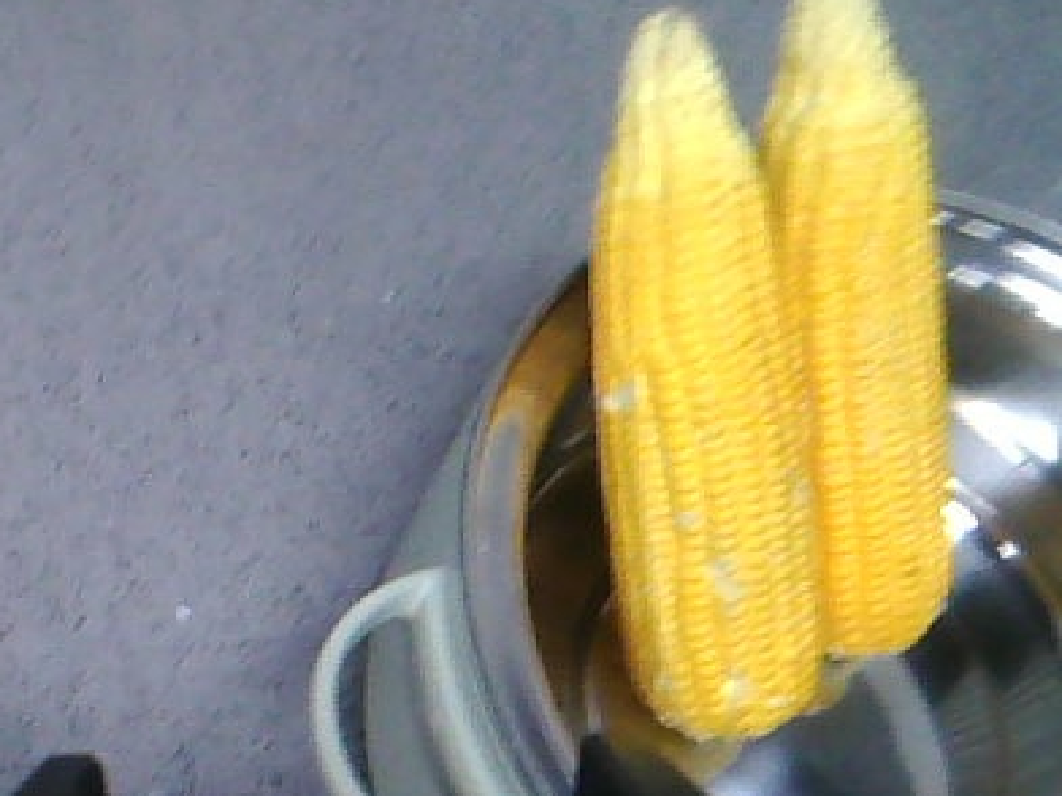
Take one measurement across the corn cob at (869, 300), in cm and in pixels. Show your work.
Physical size ≈ 3.8 cm
Edges: (792, 310), (940, 292)
Size in pixels = √((940 - 792)² + (310 - 292)²) = 149 px
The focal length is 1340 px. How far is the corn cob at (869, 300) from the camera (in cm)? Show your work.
Depth = focal length × physical size / size in pixels = 1340 × 3.8 / 149 = 34.2 cm
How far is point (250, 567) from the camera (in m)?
0.436
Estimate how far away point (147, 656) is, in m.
0.416
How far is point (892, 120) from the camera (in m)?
0.318
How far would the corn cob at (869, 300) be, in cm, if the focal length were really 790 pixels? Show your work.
Depth = focal length × physical size / size in pixels = 790 × 3.8 / 149 = 20.1 cm
